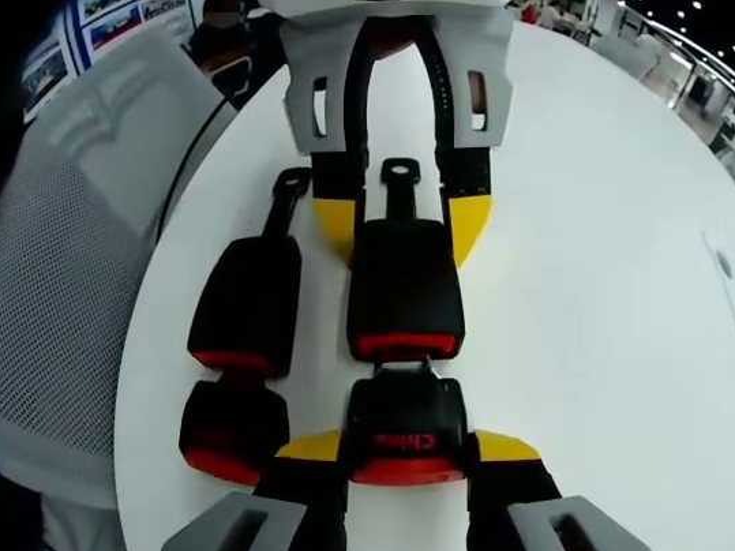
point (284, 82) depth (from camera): 35.6 centimetres
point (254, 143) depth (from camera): 26.4 centimetres
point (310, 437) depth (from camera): 9.3 centimetres
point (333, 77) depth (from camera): 10.2 centimetres
